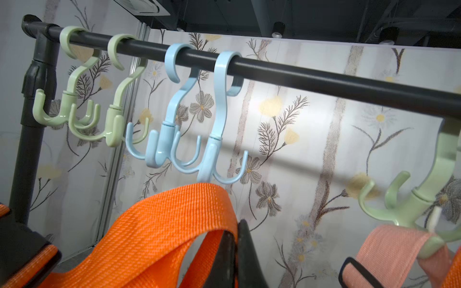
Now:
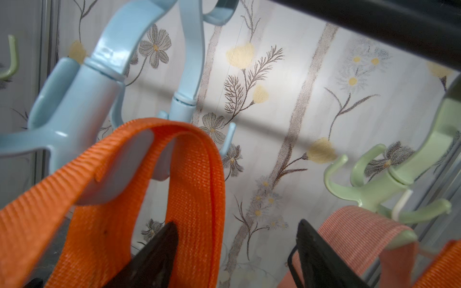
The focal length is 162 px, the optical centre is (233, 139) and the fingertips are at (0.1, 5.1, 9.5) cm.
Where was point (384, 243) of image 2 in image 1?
[416, 249]
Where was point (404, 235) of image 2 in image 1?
[433, 240]
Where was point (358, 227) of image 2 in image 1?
[393, 240]
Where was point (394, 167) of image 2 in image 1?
[416, 189]
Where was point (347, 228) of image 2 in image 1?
[384, 242]
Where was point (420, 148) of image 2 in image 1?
[430, 170]
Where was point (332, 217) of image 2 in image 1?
[371, 235]
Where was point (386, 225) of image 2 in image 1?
[417, 234]
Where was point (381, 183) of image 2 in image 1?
[409, 203]
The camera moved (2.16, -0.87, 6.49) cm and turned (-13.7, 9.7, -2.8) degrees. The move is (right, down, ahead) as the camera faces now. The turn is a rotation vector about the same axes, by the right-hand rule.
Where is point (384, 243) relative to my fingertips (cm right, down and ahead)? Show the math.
Match in image 1: (416, 249)
Lens distortion: small
Without the rotation = (416, 249) rotated by (13.7, -9.7, 2.8) degrees = (345, 195)
Shift in y = 195 - 243 = -48 px
Pixels from centre = 195 - 139 = 56 px
Depth = (focal length * move down - pixels from centre * move ahead) / shift = (162 * (-0.87) - 56 * 6.49) / (-48) = (-140.94 - 363.44) / (-48) = -504.38 / (-48) = 10.5 cm
Right of the camera ~ 9.7 cm
Down from the camera ~ 6.3 cm
From the fingertips = (right, down, depth) - fingertips = (9.7, 6.3, 10.5) - (0.1, 5.1, 9.5) = (9.6, 1.2, 1.0) cm
If I closed now, would that point be between the fingertips? no
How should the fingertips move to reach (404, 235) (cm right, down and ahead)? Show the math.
Match in image 1: (433, 240)
Lens distortion: small
Without the rotation = (433, 240) rotated by (13.7, -9.7, 2.8) degrees = (358, 188)
Shift in y = 188 - 235 = -47 px
Pixels from centre = 188 - 139 = 49 px
Depth = (focal length * move down - pixels from centre * move ahead) / shift = (162 * (-0.87) - 49 * 6.49) / (-47) = (-140.94 - 318.01) / (-47) = -458.95 / (-47) = 9.8 cm
Right of the camera ~ 10.3 cm
Down from the camera ~ 5.4 cm
From the fingertips = (right, down, depth) - fingertips = (10.3, 5.4, 9.8) - (0.1, 5.1, 9.5) = (10.2, 0.3, 0.3) cm
If I closed now, would that point be between the fingertips? no
